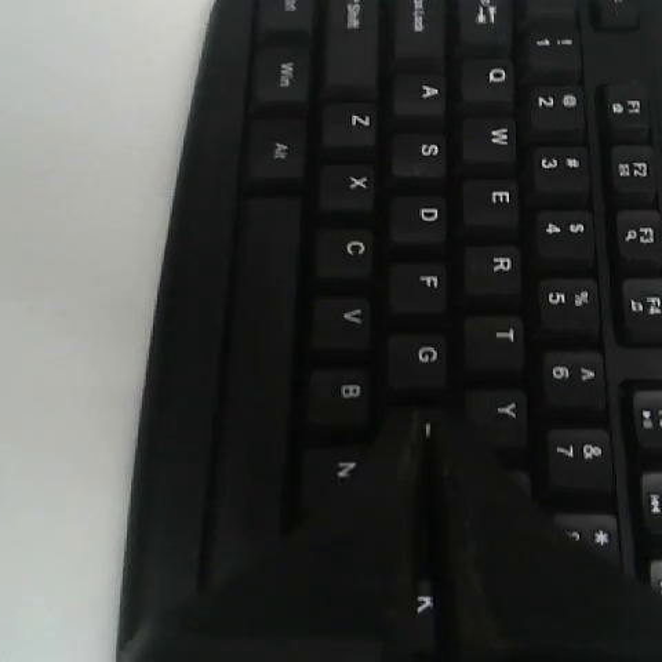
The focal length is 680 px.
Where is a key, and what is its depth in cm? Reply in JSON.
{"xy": [344, 51], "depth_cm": 19.1}
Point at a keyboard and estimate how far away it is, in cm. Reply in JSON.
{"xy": [439, 200], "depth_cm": 17.8}
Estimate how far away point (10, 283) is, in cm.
19.1
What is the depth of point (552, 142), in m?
0.184
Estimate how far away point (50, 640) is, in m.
0.166
